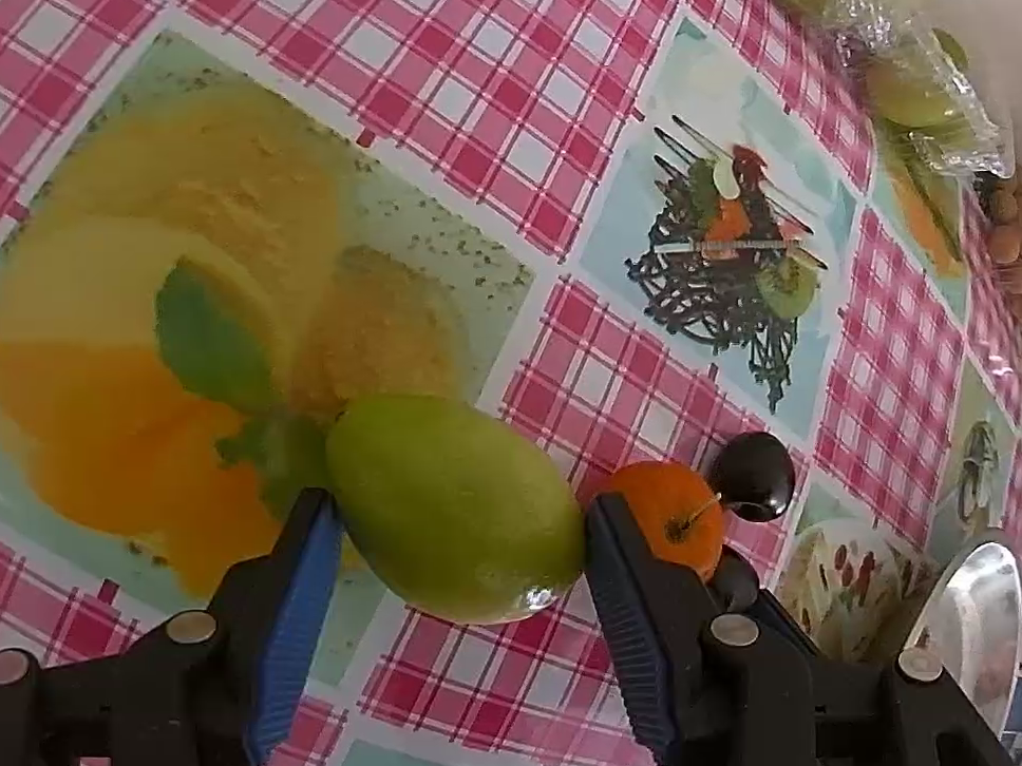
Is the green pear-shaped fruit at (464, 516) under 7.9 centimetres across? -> Yes.
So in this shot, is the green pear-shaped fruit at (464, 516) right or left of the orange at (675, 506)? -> left
